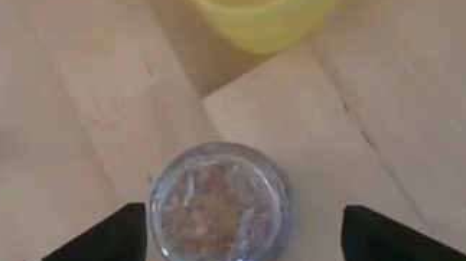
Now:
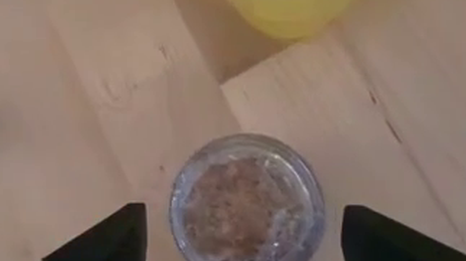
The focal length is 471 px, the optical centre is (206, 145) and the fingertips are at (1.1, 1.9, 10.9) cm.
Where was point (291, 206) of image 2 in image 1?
[258, 206]
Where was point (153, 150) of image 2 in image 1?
[141, 162]
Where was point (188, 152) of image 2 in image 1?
[168, 161]
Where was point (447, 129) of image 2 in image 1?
[417, 133]
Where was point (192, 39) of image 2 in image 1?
[175, 57]
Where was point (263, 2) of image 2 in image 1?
[229, 20]
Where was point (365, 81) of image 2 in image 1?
[338, 91]
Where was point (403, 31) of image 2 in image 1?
[371, 42]
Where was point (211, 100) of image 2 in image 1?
[194, 113]
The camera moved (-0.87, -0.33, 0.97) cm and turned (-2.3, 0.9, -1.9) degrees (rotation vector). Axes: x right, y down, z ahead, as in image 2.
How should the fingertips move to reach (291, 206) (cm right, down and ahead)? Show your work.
Match in image 1: (258, 206)
Lens distortion: small
Without the rotation = (258, 206) rotated by (2.3, -0.9, 1.9) degrees = (249, 188)
Disparity in x = 249 - 291 = -42 px
Pixels from centre = 249 - 206 = 43 px
Depth = (focal length * move right - pixels from centre * move ahead) / disparity = (471 * (-0.87) - 43 * 0.97) / (-42) = (-409.77 - 41.71) / (-42) = -451.48 / (-42) = 10.7 cm
Right of the camera = (x - centre x) * depth / focal length = (291 - 206) * 10.7 / 471 = 1.9 cm
Down from the camera = (y - centre y) * depth / focal length = (206 - 145) * 10.7 / 471 = 1.4 cm
From the fingertips = (right, down, depth) - fingertips = (1.9, 1.4, 10.7) - (1.1, 1.9, 10.9) = (0.8, -0.5, -0.2) cm
Is that point where the fingertips would close? yes
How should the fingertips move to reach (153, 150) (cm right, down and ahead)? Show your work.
Match in image 1: (141, 162)
Lens distortion: small
Without the rotation = (141, 162) rotated by (2.3, -0.9, 1.9) degrees = (133, 141)
Disparity in x = 133 - 153 = -20 px
Pixels from centre = 133 - 206 = -73 px
Depth = (focal length * move right - pixels from centre * move ahead) / disparity = (471 * (-0.87) - (-73) * 0.97) / (-20) = (-409.77 - (-70.81)) / (-20) = -338.96 / (-20) = 16.9 cm
Right of the camera = (x - centre x) * depth / focal length = (153 - 206) * 16.9 / 471 = -1.9 cm
Down from the camera = (y - centre y) * depth / focal length = (150 - 145) * 16.9 / 471 = 0.2 cm
From the fingertips = (right, down, depth) - fingertips = (-1.9, 0.2, 16.9) - (1.1, 1.9, 10.9) = (-3.0, -1.7, 6.0) cm
Is that point where the fingertips would close? no
